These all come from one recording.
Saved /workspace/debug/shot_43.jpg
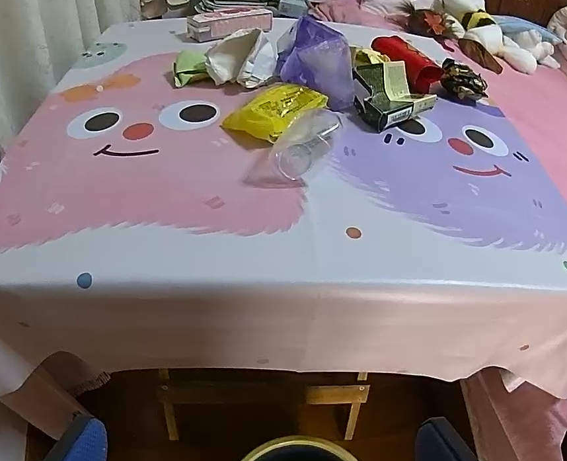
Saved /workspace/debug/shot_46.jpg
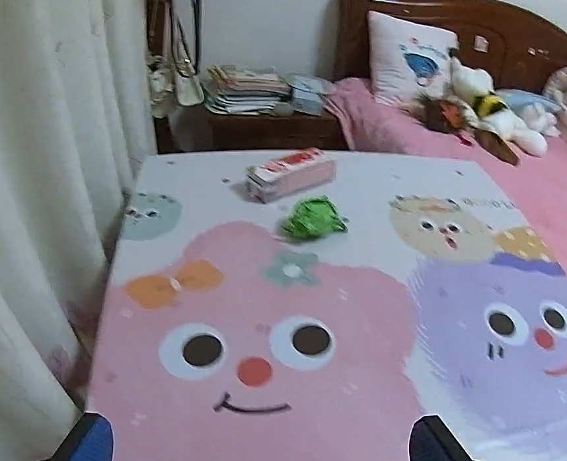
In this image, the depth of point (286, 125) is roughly 137.7 centimetres.
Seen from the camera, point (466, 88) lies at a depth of 136.2 centimetres.
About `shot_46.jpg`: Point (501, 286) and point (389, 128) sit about 82.0 centimetres from each other.
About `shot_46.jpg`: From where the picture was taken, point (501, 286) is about 52.2 centimetres away.
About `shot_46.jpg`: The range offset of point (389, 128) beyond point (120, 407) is 88.4 centimetres.
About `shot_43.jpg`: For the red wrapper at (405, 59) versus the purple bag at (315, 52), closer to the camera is the purple bag.
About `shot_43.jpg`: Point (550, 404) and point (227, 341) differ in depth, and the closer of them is point (227, 341).
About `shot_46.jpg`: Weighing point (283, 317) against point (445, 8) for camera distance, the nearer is point (283, 317).
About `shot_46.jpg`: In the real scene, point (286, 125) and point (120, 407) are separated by 116.7 centimetres, point to point.
